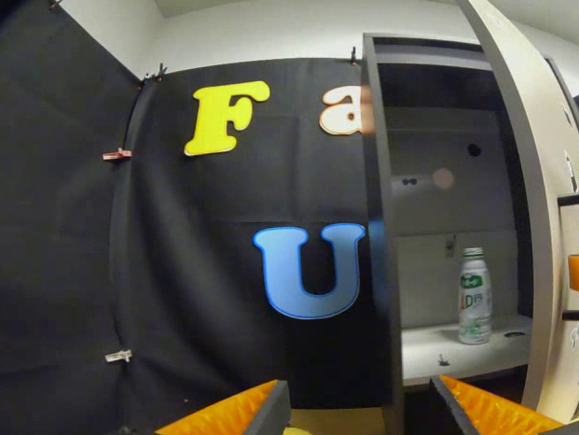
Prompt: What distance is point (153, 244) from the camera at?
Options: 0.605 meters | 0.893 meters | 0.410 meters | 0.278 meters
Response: 0.893 meters

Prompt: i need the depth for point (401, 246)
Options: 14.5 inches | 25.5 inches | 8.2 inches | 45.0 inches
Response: 25.5 inches

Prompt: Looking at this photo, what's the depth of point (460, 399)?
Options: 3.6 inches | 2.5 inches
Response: 3.6 inches

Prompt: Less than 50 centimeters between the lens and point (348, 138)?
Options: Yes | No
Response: No

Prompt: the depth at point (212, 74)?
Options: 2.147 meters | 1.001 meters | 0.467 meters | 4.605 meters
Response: 1.001 meters

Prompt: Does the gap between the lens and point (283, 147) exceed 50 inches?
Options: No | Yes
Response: No

